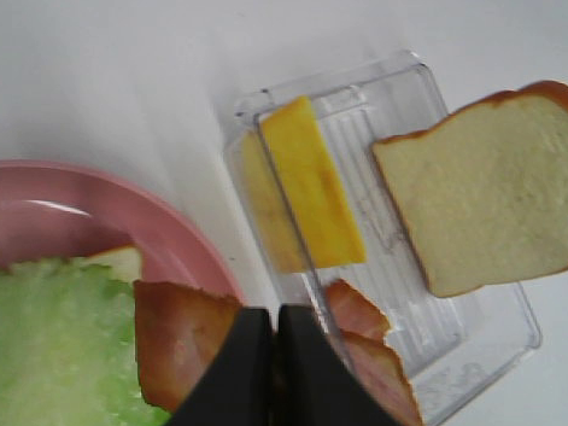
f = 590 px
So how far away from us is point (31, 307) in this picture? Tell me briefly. The depth is 0.249 m.
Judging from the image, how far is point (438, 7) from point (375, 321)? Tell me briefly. Somewhere around 0.255 m.
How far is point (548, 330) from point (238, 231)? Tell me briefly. Looks like 0.258 m.
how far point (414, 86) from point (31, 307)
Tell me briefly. Just about 0.268 m.
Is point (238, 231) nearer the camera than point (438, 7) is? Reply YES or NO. YES.
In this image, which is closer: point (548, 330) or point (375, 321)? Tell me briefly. Point (375, 321).
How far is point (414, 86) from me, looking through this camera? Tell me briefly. Maybe 0.392 m.
